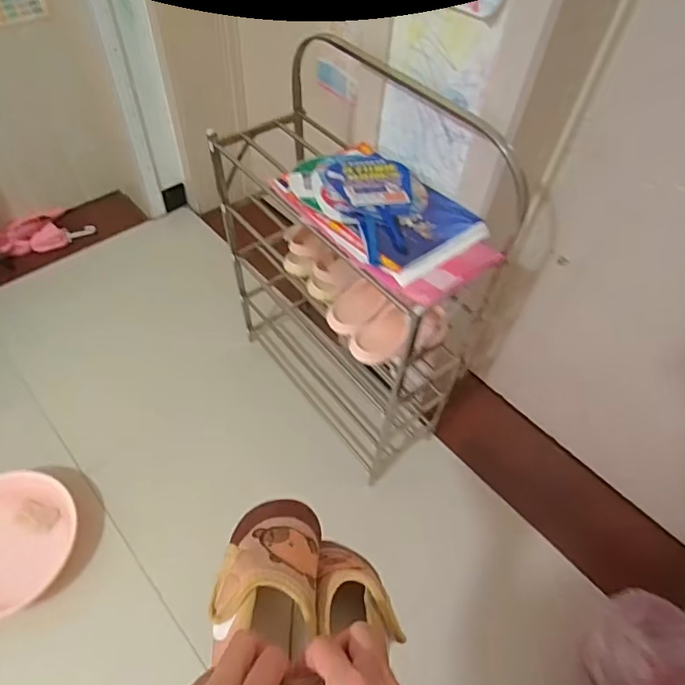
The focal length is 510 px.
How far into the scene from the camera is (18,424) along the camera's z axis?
56.93 inches

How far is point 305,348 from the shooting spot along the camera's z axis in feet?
5.068

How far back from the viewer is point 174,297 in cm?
224.0

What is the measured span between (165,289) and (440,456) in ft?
4.654

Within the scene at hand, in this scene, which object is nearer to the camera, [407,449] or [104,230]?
[407,449]

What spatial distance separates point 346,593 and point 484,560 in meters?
0.993

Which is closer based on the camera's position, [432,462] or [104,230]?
[432,462]

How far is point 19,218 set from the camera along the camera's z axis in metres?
1.938

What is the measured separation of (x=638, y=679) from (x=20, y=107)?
240.7 centimetres

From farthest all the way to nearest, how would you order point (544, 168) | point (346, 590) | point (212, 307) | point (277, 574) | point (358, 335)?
1. point (212, 307)
2. point (544, 168)
3. point (358, 335)
4. point (346, 590)
5. point (277, 574)

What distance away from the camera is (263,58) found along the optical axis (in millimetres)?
1801

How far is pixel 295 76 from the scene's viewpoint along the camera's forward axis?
1126mm

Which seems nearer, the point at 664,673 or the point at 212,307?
the point at 664,673

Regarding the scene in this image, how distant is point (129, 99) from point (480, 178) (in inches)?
52.98

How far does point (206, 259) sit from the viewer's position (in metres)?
2.224

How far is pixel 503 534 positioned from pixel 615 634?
309mm

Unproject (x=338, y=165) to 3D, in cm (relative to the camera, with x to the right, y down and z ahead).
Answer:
(-0.9, -35.5, 101.5)

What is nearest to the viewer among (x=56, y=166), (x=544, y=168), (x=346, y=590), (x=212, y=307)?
(x=346, y=590)

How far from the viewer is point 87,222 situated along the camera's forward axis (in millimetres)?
2013

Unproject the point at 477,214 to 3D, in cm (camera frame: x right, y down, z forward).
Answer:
(25.7, -24.3, 96.1)

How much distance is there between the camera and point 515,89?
30.61 inches

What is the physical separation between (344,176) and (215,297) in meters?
1.442

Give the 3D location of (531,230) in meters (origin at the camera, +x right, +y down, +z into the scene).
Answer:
(0.441, -0.262, 1.182)
